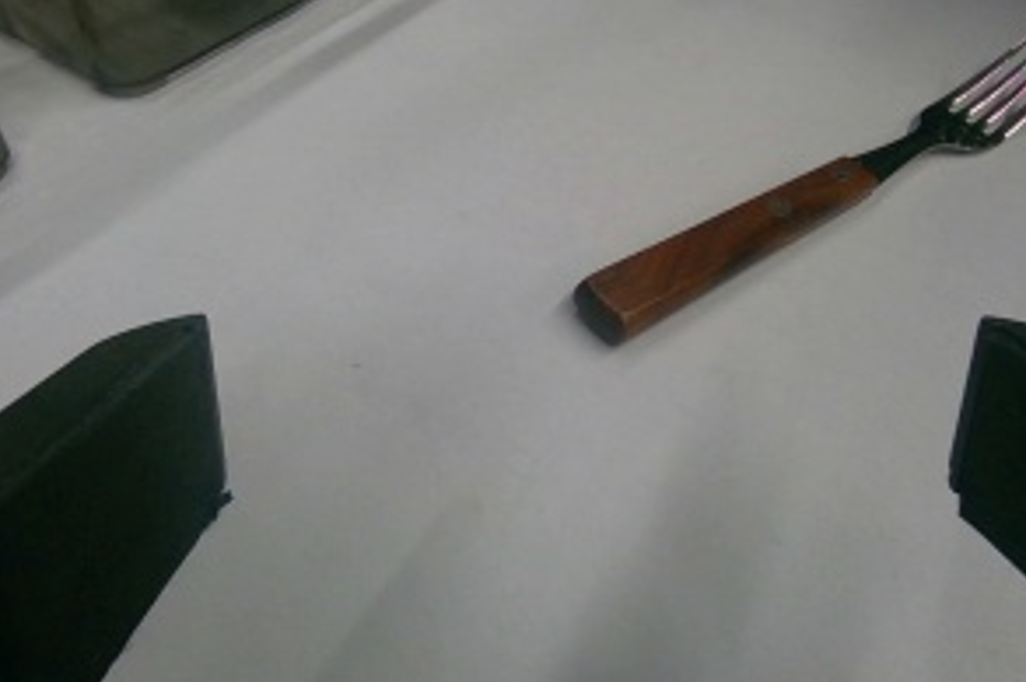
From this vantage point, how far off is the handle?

I'd estimate 16.9 centimetres.

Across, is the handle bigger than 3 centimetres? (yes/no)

No

